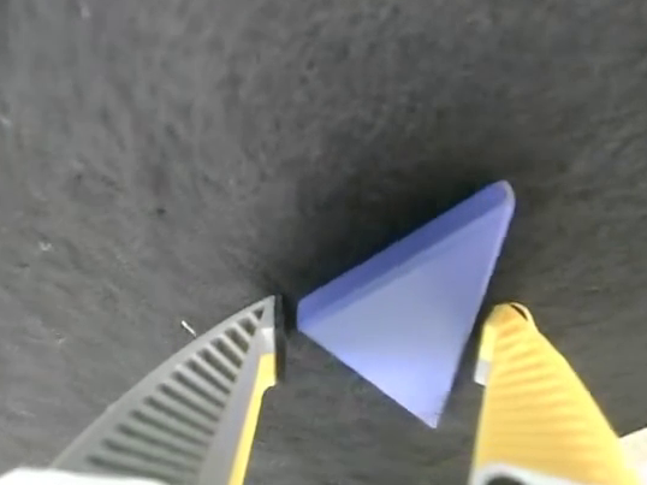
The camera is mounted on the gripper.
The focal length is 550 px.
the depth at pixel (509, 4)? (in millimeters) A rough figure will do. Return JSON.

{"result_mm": 78}

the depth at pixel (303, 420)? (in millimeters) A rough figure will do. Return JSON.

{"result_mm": 158}

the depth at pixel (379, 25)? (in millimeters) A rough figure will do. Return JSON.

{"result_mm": 80}

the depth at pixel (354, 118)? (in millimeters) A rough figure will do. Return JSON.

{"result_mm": 91}

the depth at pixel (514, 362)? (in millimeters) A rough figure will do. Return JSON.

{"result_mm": 105}

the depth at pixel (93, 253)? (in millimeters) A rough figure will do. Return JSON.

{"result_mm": 106}

